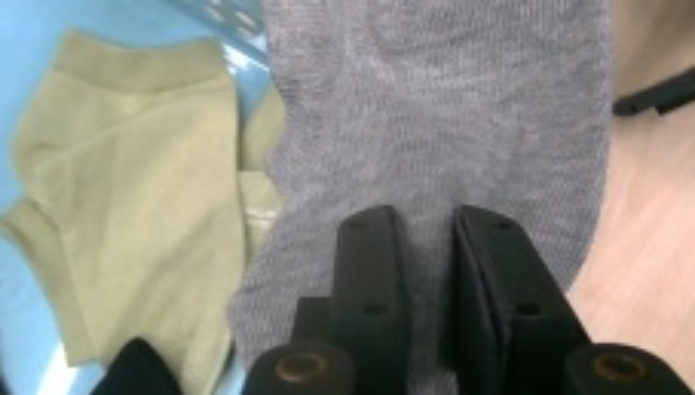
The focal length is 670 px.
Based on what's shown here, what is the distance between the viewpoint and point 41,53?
0.275 meters

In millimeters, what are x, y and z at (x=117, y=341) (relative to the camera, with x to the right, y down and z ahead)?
(-92, 58, 265)

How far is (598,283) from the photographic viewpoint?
0.976 ft

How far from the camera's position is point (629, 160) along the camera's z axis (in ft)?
0.997

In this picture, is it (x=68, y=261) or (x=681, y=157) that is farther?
(x=681, y=157)

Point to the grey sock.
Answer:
(448,84)

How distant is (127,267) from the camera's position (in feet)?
0.871

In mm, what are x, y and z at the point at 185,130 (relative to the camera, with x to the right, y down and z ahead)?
(-65, -27, 269)

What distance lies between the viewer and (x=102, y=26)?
0.913 feet

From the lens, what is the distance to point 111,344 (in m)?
0.265

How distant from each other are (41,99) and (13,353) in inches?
4.04

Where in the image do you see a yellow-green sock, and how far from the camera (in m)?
(127, 194), 0.267 m

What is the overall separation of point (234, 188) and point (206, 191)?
0.013 meters

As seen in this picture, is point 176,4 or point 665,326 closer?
point 176,4

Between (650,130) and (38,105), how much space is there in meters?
0.267

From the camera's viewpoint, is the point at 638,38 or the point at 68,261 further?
the point at 638,38

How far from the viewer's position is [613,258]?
299 millimetres

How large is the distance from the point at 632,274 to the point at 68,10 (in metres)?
0.271

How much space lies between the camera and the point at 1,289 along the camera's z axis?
0.875 ft
